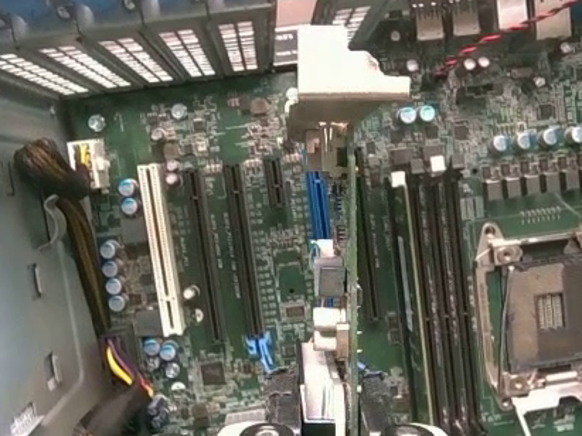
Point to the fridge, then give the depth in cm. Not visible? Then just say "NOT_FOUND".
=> NOT_FOUND
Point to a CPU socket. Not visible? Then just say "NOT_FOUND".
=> x=552, y=293
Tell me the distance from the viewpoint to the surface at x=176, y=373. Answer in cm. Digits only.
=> 28.9
